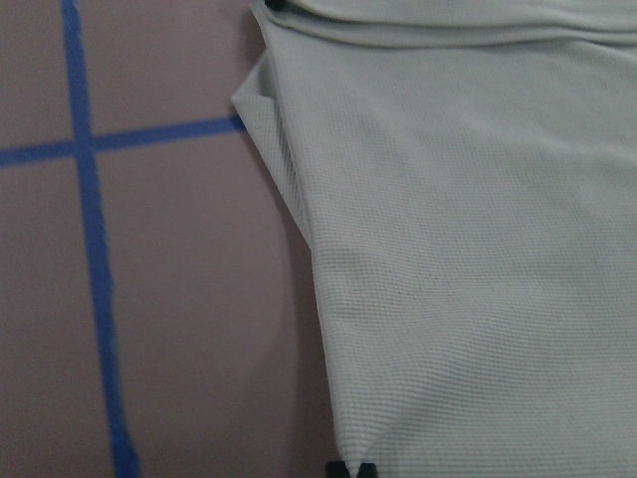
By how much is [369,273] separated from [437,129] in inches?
3.94

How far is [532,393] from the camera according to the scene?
209 millimetres

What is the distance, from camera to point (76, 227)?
0.727 feet

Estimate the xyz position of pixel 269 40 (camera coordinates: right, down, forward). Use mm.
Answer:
(-30, -121, 278)

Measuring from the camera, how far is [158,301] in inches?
8.37

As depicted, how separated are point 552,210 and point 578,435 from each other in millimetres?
113

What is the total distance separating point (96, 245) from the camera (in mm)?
219

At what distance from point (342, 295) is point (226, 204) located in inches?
3.00

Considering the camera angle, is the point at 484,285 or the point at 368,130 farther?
the point at 368,130

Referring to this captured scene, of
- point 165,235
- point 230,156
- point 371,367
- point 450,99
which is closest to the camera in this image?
point 371,367

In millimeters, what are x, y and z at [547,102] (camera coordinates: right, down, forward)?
(139, -85, 280)

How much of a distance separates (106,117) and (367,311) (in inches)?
6.76

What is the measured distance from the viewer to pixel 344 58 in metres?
0.280

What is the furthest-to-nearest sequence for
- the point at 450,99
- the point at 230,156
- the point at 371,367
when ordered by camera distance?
the point at 450,99 → the point at 230,156 → the point at 371,367

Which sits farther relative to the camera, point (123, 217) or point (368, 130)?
point (368, 130)

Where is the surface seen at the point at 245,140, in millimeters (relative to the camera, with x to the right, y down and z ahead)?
(-40, -54, 250)

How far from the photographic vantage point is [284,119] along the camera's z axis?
253 millimetres

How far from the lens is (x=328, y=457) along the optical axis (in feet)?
0.641

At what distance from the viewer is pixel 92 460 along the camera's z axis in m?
0.185

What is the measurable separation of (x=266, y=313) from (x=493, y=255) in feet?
0.386

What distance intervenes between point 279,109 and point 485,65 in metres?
0.135

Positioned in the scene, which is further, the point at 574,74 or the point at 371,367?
the point at 574,74

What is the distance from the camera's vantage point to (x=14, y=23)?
0.265 metres
